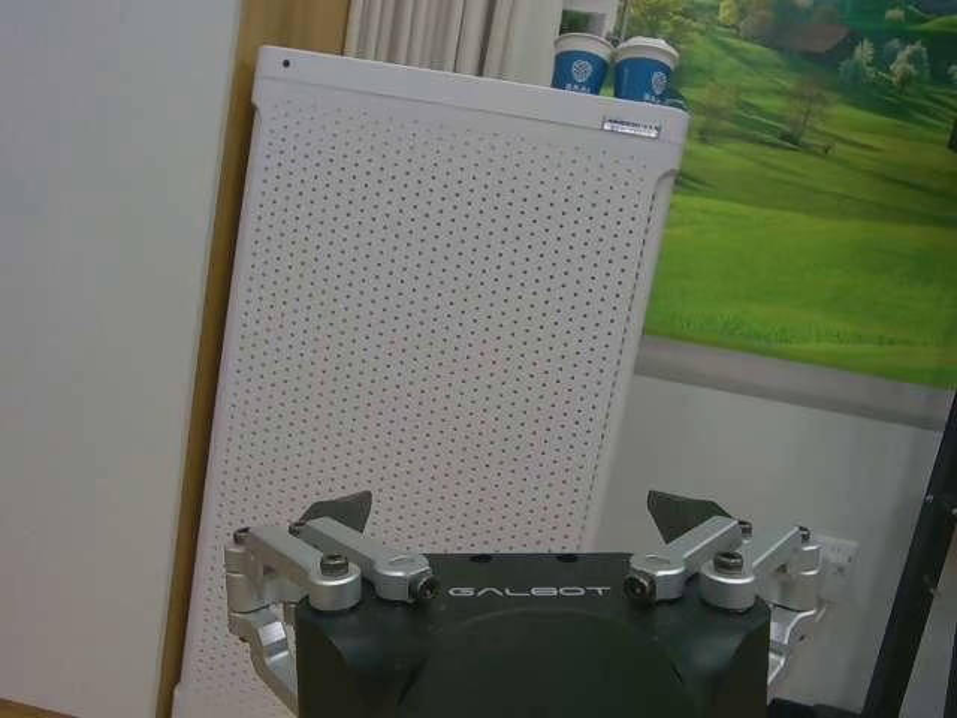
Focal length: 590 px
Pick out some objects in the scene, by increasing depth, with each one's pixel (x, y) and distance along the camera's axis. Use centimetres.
- white perforated panel: [437, 305], 76.2 cm
- blue paper cup: [643, 69], 80.7 cm
- blue paper cup: [582, 60], 82.3 cm
- white curtain: [503, 39], 104.8 cm
- black metal pole: [932, 534], 107.2 cm
- green landscape picture: [814, 216], 114.9 cm
- white wall socket: [839, 557], 119.6 cm

